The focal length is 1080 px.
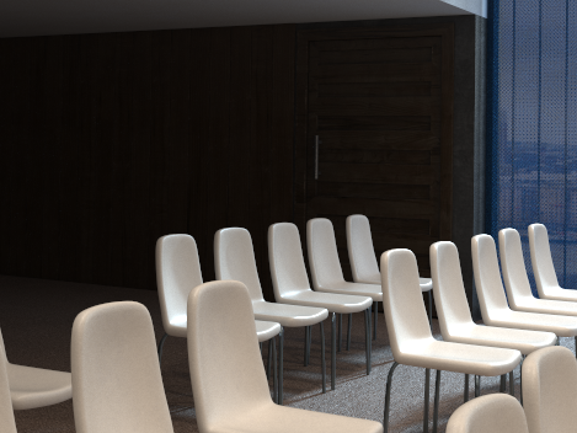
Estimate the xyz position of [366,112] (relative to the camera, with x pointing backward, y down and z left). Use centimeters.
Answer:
(-918, -88, -65)

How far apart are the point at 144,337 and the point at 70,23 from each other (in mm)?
6976

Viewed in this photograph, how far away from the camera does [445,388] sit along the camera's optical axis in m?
6.39

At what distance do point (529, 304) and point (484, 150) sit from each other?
103 inches

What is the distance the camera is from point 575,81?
8.61 meters

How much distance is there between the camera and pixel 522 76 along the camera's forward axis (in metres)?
8.79

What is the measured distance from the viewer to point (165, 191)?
33.0 feet

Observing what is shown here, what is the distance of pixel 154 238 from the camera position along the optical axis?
10139 mm

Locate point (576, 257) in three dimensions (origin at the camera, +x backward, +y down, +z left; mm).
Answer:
(-8686, 302, -2213)

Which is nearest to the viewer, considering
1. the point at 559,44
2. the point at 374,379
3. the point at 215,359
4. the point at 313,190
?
the point at 215,359

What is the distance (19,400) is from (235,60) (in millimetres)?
6313

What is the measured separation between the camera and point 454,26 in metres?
8.79

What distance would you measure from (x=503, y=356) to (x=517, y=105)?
169 inches

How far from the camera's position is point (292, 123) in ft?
31.0

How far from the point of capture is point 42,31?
10.3m

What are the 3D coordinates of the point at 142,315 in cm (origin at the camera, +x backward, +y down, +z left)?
(-313, 28, 42)

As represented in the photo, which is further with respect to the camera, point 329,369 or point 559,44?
point 559,44

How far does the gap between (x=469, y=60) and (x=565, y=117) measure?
2.81 ft

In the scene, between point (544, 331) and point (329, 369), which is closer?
point (544, 331)

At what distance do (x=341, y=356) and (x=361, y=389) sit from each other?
3.23ft

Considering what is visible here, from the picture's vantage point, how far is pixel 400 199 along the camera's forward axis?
909 cm

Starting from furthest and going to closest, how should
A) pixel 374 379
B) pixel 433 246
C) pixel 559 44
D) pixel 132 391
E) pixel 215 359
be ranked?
pixel 559 44, pixel 374 379, pixel 433 246, pixel 215 359, pixel 132 391
